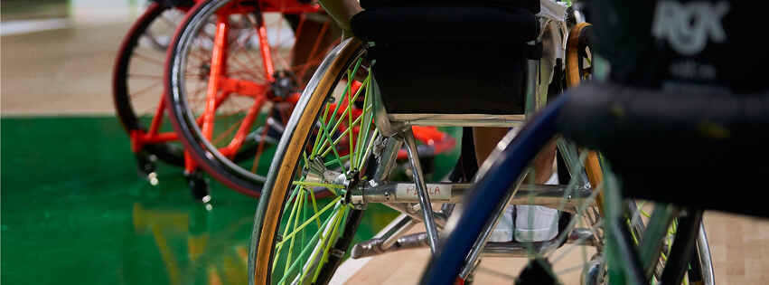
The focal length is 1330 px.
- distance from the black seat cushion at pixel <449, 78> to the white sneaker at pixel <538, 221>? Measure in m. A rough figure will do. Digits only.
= 0.71
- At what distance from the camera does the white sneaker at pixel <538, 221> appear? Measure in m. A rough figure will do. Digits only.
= 3.37
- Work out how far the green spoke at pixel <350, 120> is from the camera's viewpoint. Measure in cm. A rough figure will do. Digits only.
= 309
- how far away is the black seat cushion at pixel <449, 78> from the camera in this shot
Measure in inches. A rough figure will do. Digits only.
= 110
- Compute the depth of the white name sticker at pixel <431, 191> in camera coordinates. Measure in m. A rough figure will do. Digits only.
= 3.01
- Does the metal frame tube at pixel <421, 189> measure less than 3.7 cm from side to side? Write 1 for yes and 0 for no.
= 1
